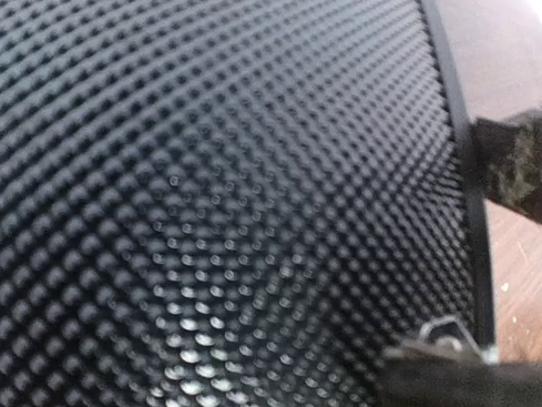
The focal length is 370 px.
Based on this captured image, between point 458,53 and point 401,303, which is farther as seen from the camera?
point 458,53

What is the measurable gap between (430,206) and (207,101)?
0.116 ft

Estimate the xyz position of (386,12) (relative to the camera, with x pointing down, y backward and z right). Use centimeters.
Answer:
(-3.5, -6.1, 2.1)

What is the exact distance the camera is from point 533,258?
7.38 inches

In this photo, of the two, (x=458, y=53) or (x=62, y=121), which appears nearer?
(x=62, y=121)

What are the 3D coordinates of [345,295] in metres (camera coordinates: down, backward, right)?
(0.011, -0.042, 0.009)

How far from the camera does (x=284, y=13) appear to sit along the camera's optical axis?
48mm

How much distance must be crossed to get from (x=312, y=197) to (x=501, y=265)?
0.17 meters

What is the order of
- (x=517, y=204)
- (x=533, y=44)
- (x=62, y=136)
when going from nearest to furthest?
(x=62, y=136)
(x=517, y=204)
(x=533, y=44)

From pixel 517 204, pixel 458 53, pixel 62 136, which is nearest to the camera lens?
pixel 62 136

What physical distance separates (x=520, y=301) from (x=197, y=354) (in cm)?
20.2

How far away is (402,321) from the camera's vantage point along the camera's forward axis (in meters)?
0.04

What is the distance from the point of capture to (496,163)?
66 mm

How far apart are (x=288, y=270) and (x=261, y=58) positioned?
26 millimetres

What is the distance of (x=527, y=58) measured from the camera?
27.9 cm

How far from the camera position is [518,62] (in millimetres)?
259

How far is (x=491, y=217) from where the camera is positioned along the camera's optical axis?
6.70 inches

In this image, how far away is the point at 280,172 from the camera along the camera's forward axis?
1.65 inches

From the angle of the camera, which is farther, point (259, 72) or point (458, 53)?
point (458, 53)

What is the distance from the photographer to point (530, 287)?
0.588 ft

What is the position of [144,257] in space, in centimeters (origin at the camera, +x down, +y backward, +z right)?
(0.5, -3.4, -1.2)
